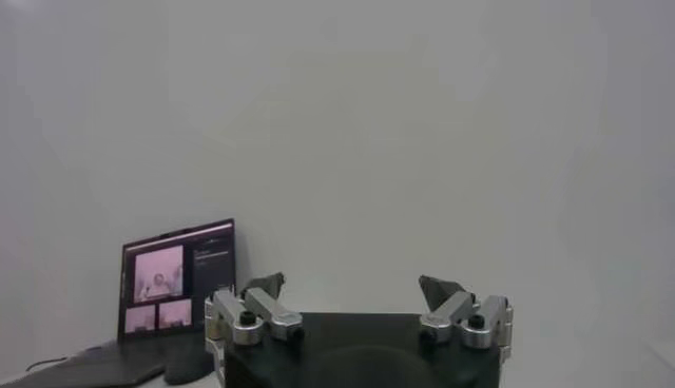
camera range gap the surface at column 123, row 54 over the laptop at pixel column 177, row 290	23cm
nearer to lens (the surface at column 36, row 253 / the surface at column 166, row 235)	The surface at column 166, row 235
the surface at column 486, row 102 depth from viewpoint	70cm
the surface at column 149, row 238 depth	95cm
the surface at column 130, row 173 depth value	103cm
